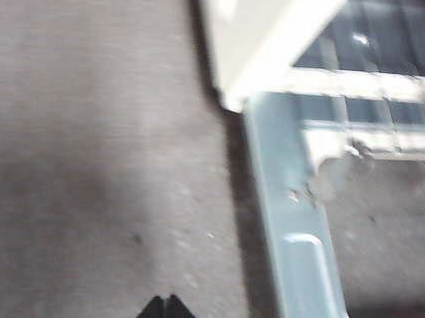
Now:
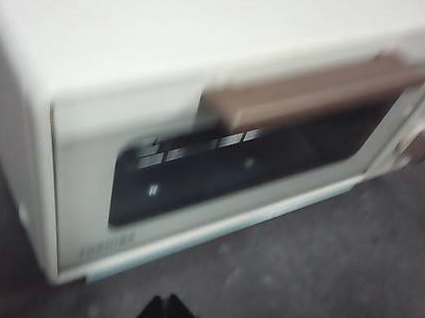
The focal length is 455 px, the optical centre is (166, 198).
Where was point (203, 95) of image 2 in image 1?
out of view
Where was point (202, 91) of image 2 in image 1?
out of view
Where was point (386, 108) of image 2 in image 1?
out of view
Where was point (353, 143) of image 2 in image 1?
out of view
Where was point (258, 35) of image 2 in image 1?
out of view
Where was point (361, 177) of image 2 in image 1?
out of view
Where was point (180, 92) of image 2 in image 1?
out of view
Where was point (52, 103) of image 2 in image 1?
out of view
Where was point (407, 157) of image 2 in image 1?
out of view
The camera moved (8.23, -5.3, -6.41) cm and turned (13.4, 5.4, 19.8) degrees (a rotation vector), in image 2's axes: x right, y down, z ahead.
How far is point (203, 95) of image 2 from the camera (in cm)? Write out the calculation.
In image 1: out of view, so can't triangulate
Depth ≈ 22.7 cm
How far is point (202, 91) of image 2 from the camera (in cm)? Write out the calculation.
In image 1: out of view, so can't triangulate
Depth ≈ 22.6 cm
